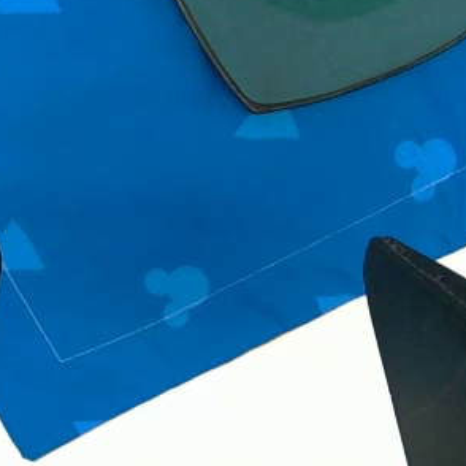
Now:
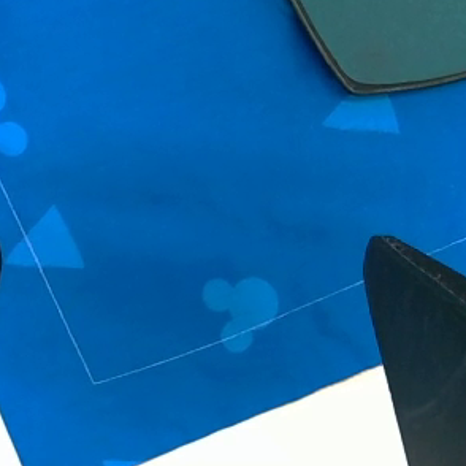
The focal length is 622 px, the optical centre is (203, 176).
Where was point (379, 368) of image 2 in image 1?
[296, 330]
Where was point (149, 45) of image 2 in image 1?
[82, 80]
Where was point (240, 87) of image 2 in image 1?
[162, 110]
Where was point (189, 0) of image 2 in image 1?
[113, 40]
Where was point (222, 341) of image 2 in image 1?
[164, 319]
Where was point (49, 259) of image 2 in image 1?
[14, 263]
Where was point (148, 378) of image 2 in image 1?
[105, 353]
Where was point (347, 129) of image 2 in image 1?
[255, 138]
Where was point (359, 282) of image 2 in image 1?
[273, 263]
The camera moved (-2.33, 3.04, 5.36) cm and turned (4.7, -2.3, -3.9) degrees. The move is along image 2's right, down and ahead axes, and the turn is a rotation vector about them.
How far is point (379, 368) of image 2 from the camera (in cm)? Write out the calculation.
Match in image 1: (296, 330)
Lens distortion: small
With the camera's turn undone = (296, 330) rotated by (-4.7, 2.3, 3.9) degrees = (311, 394)
Parallax in x = 311 − 379 = -68 px
Pixels from centre = 311 − 203 = 108 px
Depth = (focal length × move right − pixels from centre × move ahead) ÷ parallax = (622 × (-2.33) − 108 × 5.36) ÷ (-68) = (-1449.26 − 578.88) ÷ (-68) = -2028.14 ÷ (-68) = 29.8 cm
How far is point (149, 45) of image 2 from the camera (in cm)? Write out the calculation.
Match in image 1: (82, 80)
Lens distortion: small
With the camera's turn undone = (82, 80) rotated by (-4.7, 2.3, 3.9) degrees = (114, 125)
Parallax in y = 125 − 45 = 80 px
Pixels from centre = 125 − 176 = -51 px
Depth = (focal length × move down − pixels from centre × move ahead) ÷ parallax = (622 × 3.04 − (-51) × 5.36) ÷ 80 = (1890.88 − (-273.36)) ÷ 80 = 2164.24 ÷ 80 = 27.1 cm
